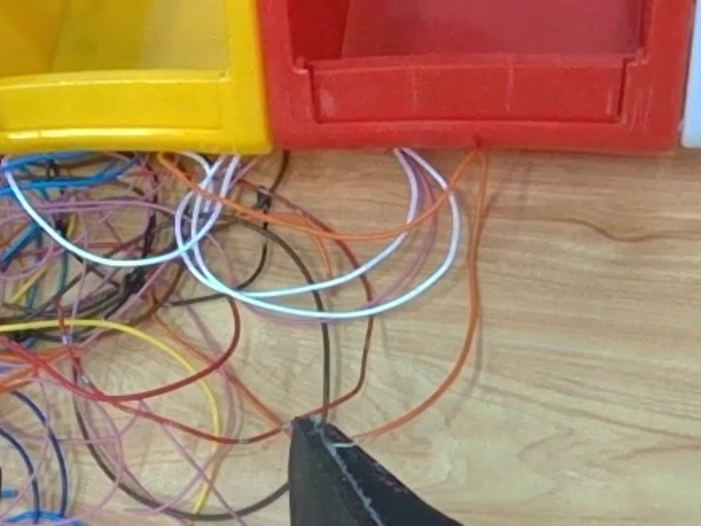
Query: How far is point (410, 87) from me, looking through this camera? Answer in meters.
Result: 0.329 meters.
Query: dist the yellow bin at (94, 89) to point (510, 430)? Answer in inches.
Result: 7.0 inches.
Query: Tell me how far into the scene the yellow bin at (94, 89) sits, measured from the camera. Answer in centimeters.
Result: 35.3 centimeters.
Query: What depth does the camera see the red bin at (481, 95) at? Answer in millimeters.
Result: 326 millimeters.
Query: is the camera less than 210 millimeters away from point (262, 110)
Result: No.
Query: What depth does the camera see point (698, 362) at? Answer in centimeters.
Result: 32.7 centimeters.
